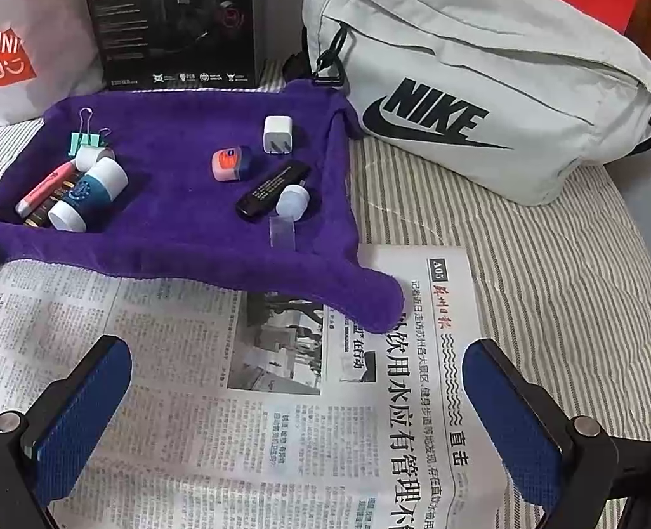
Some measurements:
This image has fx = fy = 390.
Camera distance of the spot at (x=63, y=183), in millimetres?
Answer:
Approx. 317 millimetres.
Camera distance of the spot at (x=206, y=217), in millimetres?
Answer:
Approx. 315 millimetres.
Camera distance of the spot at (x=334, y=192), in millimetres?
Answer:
Approx. 302 millimetres.
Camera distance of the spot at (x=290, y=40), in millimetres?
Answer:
Approx. 481 millimetres.
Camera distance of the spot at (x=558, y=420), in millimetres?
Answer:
Approx. 71 millimetres.
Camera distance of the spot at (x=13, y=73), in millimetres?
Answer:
Approx. 312 millimetres.
